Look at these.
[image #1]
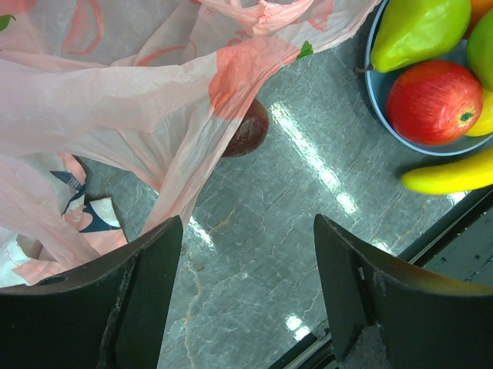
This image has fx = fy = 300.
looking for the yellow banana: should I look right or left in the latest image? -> Right
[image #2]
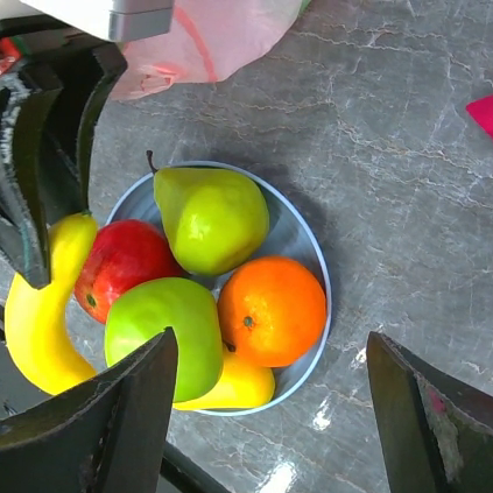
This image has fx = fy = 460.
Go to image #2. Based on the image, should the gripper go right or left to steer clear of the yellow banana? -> Right
